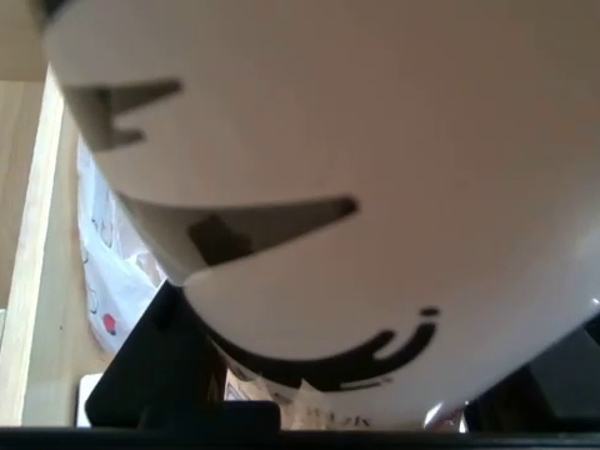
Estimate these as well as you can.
Q1. Let me know the depth of pixel column 135, row 381. Report lengths in centimeters. A rough figure will do.
A1. Depth: 7 cm.

Q2. Tell me if pixel column 85, row 286 is farther away than pixel column 51, row 146.
A2. Yes

Q3. Pixel column 144, row 373 is less than 20 cm from camera, true?
A3. Yes

Q4. What distance separates pixel column 91, row 324 from the camera? Report lengths in centimeters. A rough figure will do.
A4. Approximately 43 cm.

Q5. Any idea how far pixel column 135, row 381 is from pixel column 91, row 324? Report lengths in centimeters. A rough figure will do.
A5. Best guess: 41 cm.

Q6. Between pixel column 85, row 286 and pixel column 144, row 373, what's the distance? Report lengths in centimeters. A rough figure will do.
A6. Around 37 cm, point to point.

